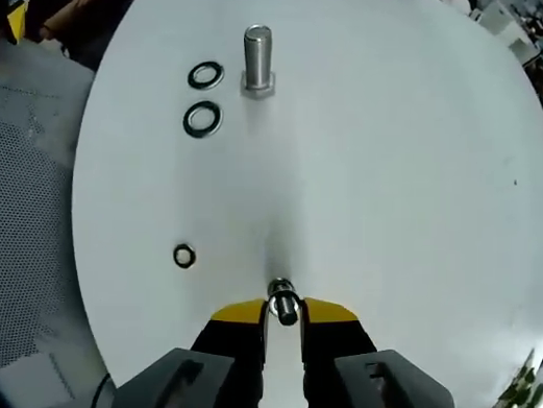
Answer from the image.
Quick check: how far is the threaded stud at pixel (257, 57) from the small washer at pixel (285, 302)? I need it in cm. ~16.3cm
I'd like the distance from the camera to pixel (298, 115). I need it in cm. ~17.9cm
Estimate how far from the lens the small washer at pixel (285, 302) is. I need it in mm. ~118mm
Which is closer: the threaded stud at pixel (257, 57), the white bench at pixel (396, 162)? the threaded stud
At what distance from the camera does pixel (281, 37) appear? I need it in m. ~0.191m
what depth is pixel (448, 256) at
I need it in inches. ~6.7in
